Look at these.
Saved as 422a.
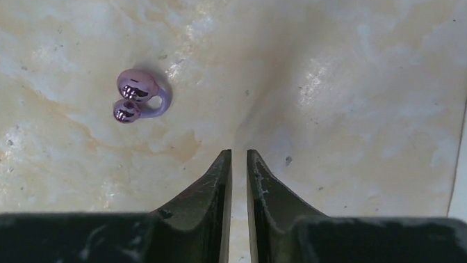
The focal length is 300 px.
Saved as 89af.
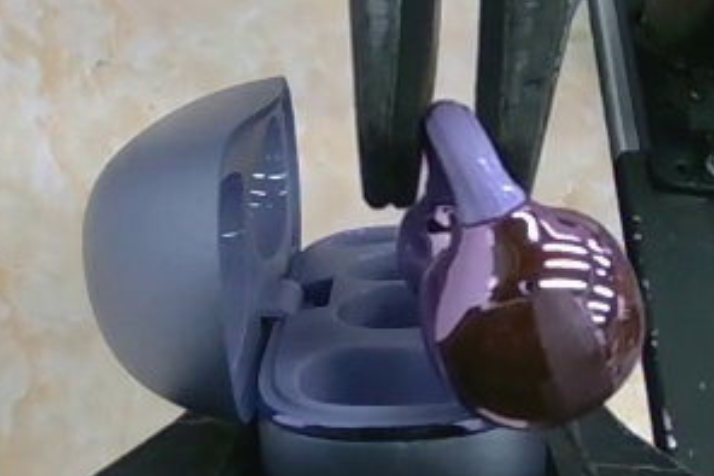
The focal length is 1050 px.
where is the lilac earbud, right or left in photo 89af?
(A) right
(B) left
(A) right
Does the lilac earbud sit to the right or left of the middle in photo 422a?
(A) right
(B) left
(B) left
